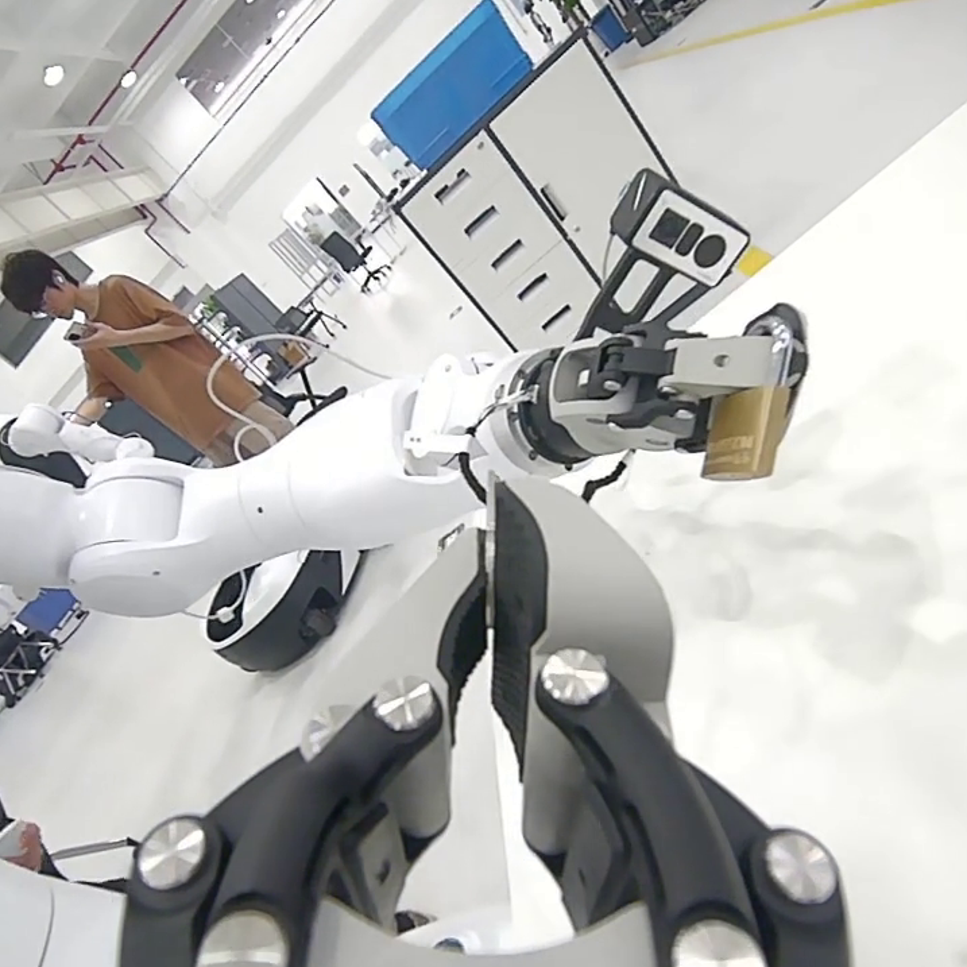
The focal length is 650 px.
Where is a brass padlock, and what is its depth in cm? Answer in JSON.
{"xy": [745, 432], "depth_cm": 25.0}
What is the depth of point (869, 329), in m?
0.436
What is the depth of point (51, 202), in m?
5.911
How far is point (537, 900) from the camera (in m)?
0.338
